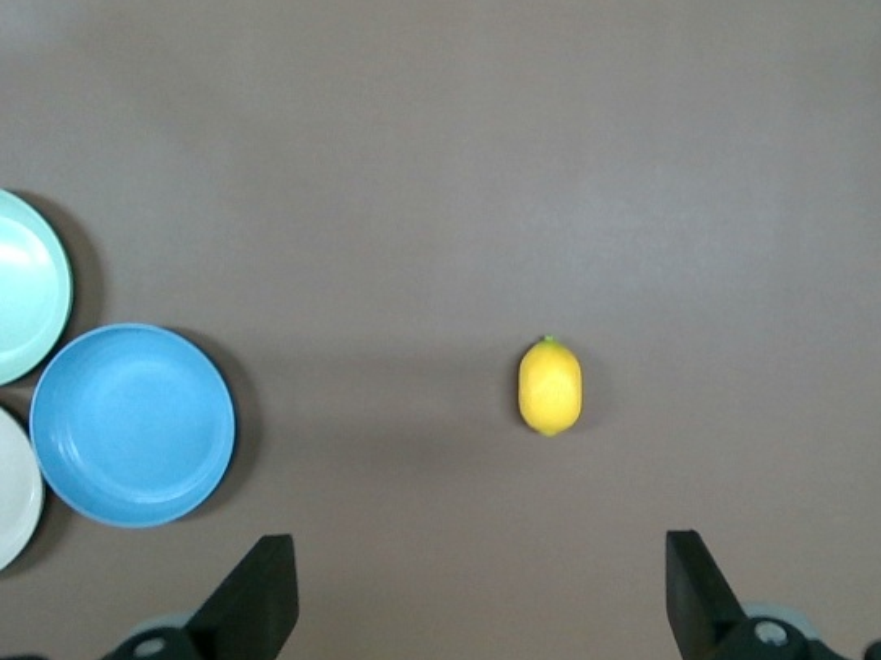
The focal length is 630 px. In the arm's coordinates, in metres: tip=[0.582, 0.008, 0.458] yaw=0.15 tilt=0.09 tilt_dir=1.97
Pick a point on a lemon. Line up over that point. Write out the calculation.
Lemon: at (550, 373)
Spot straight below the gripper: (519, 358)
Gap right in the image ~ 0.028 m
Gap up in the image ~ -0.007 m
Image right, in the arm's axes = (cos(yaw), sin(yaw)) = (cos(0.15), sin(0.15)) = (0.989, 0.149)
Image up, in the arm's axes = (-sin(yaw), cos(yaw)) = (-0.149, 0.989)
Move = gap right * image right + gap up * image up = 0.028 * (0.989, 0.149) + (-0.007) * (-0.149, 0.989) = (0.029, -0.003) m
Goal = tip + move = (0.582, 0.008) + (0.029, -0.003) = (0.611, 0.005) m
Distance to move = sqrt(0.029**2 + (-0.003)**2) = 0.029 m
Lined up to begin with (within 0.02 m)? 0.029 >= 0.02, so no
